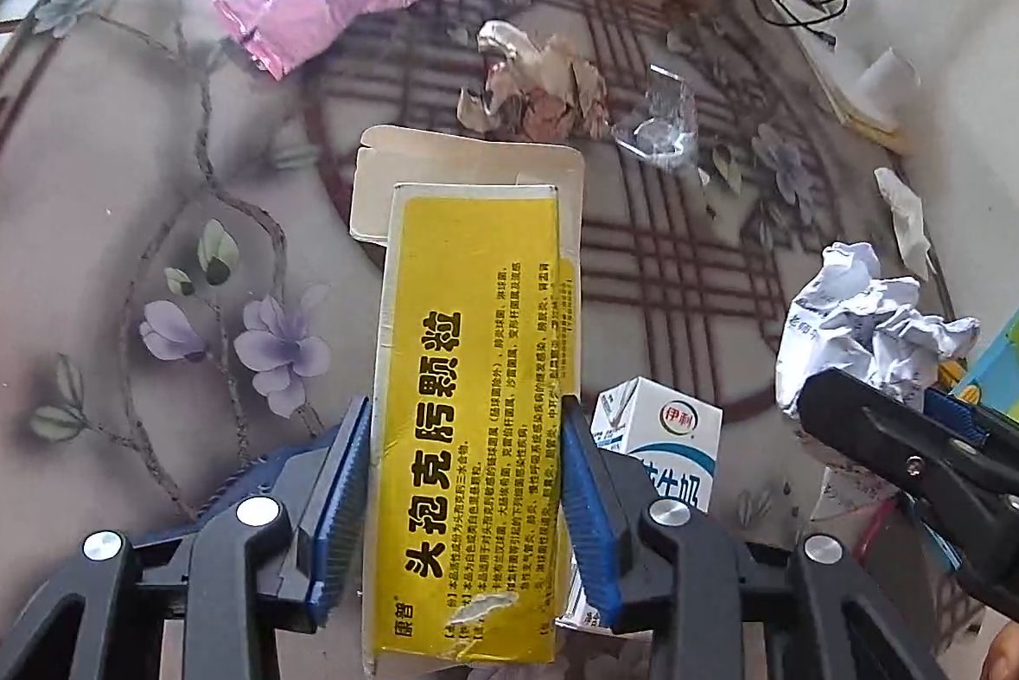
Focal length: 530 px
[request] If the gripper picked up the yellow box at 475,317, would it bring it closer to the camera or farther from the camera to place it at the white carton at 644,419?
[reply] farther
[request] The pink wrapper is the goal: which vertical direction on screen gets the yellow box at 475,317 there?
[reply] up
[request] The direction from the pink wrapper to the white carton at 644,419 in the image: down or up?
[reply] down
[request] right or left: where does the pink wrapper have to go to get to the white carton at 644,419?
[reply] right
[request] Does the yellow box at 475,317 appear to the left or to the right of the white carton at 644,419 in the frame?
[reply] left
